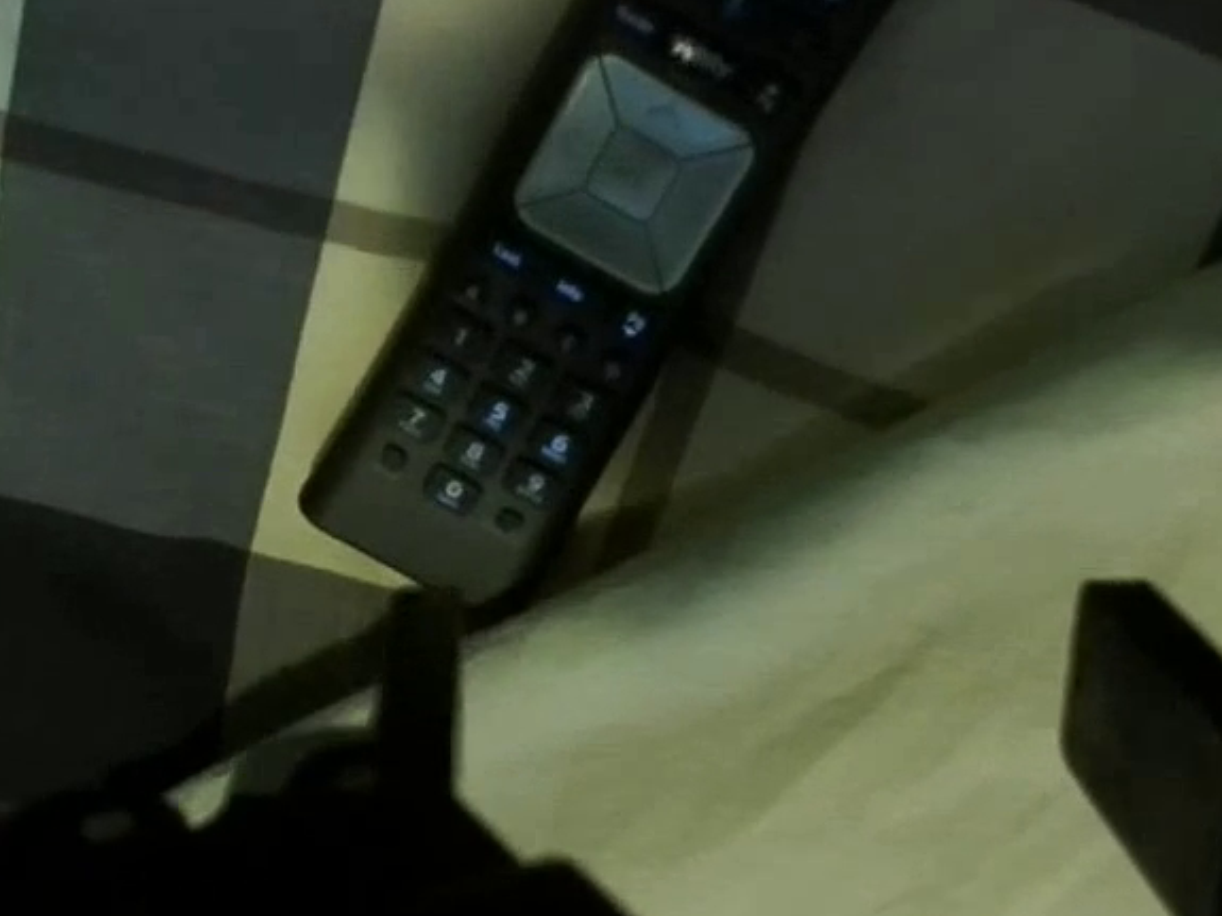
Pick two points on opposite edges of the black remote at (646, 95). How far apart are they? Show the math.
Real size ≈ 4.5 cm
Edges: (558, 41), (782, 180)
Apparent size = √((782 - 558)² + (180 - 41)²) = 264 px
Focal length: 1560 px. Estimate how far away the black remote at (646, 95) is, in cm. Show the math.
Depth = focal length × real size / apparent size = 1560 × 4.5 / 264 = 26.6 cm
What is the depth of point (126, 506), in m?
0.32
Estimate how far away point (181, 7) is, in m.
0.28
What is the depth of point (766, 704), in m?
0.28
